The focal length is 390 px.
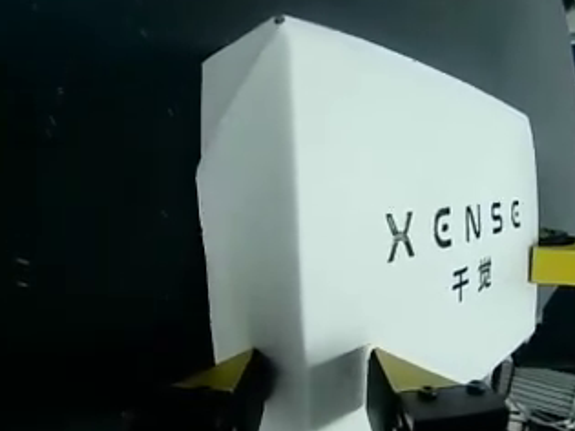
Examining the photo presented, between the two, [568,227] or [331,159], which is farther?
[568,227]

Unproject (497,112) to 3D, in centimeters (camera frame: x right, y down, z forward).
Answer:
(10.4, -5.2, 16.7)

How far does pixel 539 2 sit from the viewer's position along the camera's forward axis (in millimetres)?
366

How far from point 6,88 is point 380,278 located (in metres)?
0.124

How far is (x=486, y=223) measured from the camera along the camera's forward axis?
0.158m

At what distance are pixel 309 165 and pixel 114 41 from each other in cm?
7.1

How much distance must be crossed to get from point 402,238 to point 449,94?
0.064 m

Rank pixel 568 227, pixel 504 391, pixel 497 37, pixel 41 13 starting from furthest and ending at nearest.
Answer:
1. pixel 504 391
2. pixel 568 227
3. pixel 497 37
4. pixel 41 13

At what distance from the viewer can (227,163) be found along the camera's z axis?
110 mm

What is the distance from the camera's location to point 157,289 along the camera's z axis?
0.372 feet

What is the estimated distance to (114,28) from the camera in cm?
9.8

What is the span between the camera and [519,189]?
184 mm

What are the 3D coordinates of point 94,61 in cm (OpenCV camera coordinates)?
(-5.7, -4.5, 9.6)

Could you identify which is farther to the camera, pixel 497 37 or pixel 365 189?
pixel 497 37

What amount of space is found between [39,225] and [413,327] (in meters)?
0.124

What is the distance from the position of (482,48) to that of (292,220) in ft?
0.796

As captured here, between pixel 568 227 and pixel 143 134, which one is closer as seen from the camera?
pixel 143 134

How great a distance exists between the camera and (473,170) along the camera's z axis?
14.9 centimetres

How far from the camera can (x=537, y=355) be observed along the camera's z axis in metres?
1.009

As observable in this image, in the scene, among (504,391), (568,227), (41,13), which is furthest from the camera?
(504,391)

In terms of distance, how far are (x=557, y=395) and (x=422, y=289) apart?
6.382ft

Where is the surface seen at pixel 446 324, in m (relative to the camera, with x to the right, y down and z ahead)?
(0.063, 0.043, 0.139)

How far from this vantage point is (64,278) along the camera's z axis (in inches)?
3.76
